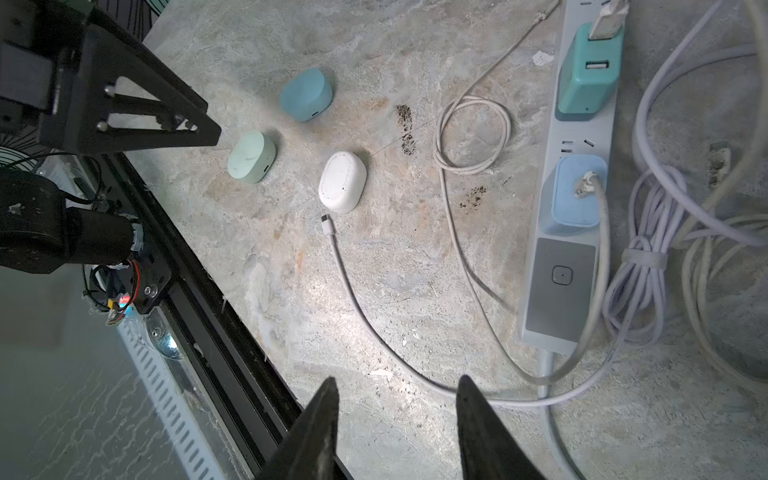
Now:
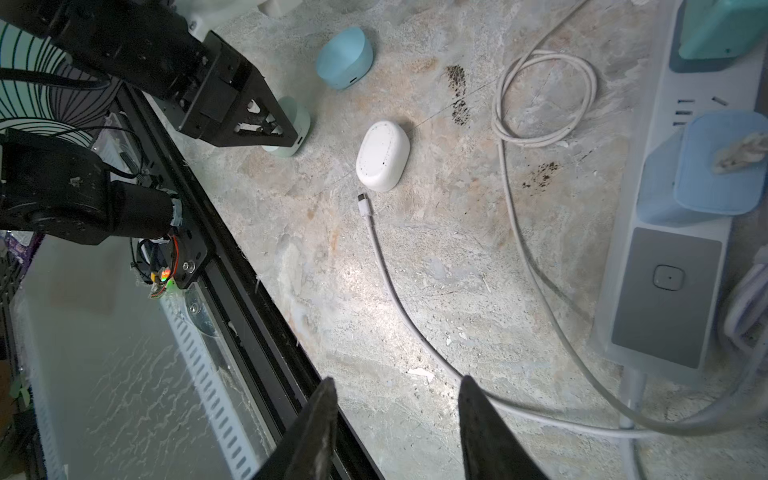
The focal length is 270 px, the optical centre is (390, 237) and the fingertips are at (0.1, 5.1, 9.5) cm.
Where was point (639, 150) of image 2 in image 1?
[540, 178]
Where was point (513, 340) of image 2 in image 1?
[457, 336]
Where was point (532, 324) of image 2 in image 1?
[471, 321]
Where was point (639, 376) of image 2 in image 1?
[548, 354]
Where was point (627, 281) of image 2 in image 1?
[534, 280]
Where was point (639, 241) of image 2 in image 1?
[541, 248]
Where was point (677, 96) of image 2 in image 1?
[561, 138]
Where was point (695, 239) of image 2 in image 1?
[577, 245]
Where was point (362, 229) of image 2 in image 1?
[326, 247]
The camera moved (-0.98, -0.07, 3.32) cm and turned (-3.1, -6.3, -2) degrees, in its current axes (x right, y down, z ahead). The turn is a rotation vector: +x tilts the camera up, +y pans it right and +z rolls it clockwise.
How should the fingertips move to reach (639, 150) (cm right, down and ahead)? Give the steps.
Same point in image 1: (540, 178)
Lens distortion: small
With the camera's turn undone = (540, 178) rotated by (3.1, 6.3, 2) degrees = (586, 164)
Parallax in x = 586 - 639 = -53 px
Pixels from centre = 586 - 390 = 196 px
Depth = (focal length × move right - pixels from centre × move ahead) / parallax = (270 × (-0.98) - 196 × 3.32) / (-53) = (-264.6 - 650.72) / (-53) = -915.32 / (-53) = 17.3 cm
Right of the camera ≈ 15.9 cm
Down from the camera ≈ -5.2 cm
Offset = (right, down, depth) - fingertips = (15.9, -5.2, 17.3) - (0.1, 5.1, 9.5) = (15.8, -10.3, 7.8) cm
Between the fingers? no
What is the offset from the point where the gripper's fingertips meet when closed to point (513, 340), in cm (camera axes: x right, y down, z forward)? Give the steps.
Same point in image 1: (457, 336)
Lens distortion: small
With the camera's turn undone = (457, 336) rotated by (3.1, 6.3, 2) degrees = (485, 326)
Parallax in x = 485 - 513 = -28 px
Pixels from centre = 485 - 390 = 95 px
Depth = (focal length × move right - pixels from centre × move ahead) / parallax = (270 × (-0.98) - 95 × 3.32) / (-28) = (-264.6 - 315.4) / (-28) = -580 / (-28) = 20.7 cm
Right of the camera ≈ 9.4 cm
Down from the camera ≈ 7.4 cm
Offset = (right, down, depth) - fingertips = (9.4, 7.4, 20.7) - (0.1, 5.1, 9.5) = (9.3, 2.3, 11.2) cm
Between the fingers? no
